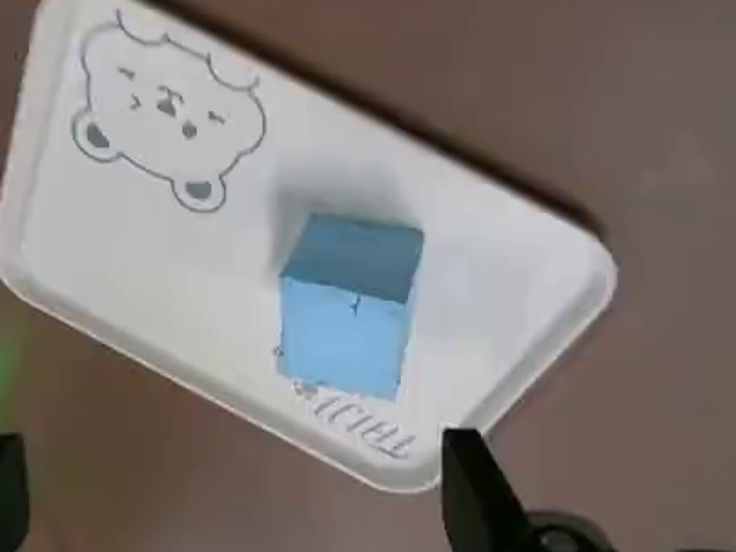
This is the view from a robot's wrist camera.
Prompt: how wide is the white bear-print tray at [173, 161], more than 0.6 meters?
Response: No.

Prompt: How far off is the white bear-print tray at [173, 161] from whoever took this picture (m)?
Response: 0.376 meters.

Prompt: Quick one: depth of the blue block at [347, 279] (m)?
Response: 0.322 meters.

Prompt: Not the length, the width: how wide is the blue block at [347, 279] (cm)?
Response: 5.9 centimeters.

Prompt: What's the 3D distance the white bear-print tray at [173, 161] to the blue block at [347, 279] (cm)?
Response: 11.7 centimeters.

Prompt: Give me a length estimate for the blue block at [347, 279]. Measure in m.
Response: 0.083 meters.

